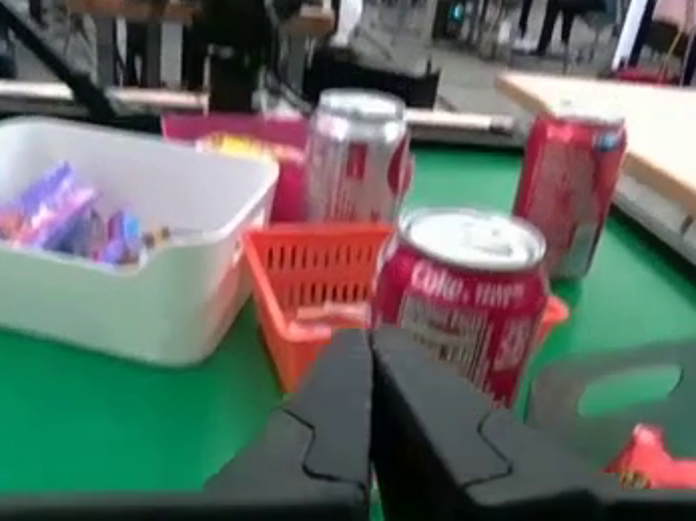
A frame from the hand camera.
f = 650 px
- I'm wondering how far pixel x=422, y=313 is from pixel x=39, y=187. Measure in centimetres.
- Approx. 29.9 centimetres
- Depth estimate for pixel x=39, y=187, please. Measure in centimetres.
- Approx. 41.3 centimetres
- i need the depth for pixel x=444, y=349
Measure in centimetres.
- Approx. 23.3 centimetres
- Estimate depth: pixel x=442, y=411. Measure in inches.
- Approx. 3.1 inches
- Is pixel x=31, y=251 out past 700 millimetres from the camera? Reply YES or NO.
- NO
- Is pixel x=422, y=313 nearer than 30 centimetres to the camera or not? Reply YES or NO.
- YES
